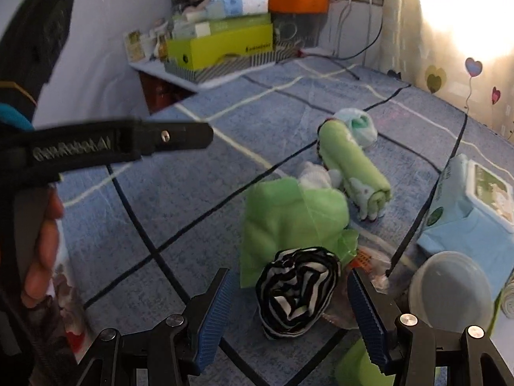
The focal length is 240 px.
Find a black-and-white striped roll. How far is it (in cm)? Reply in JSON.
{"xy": [295, 296], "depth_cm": 15.5}
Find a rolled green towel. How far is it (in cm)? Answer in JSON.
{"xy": [352, 163], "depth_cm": 21.5}
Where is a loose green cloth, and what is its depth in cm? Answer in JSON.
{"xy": [290, 218], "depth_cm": 17.8}
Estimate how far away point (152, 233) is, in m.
0.214
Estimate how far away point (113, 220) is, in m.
0.222
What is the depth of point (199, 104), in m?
0.380
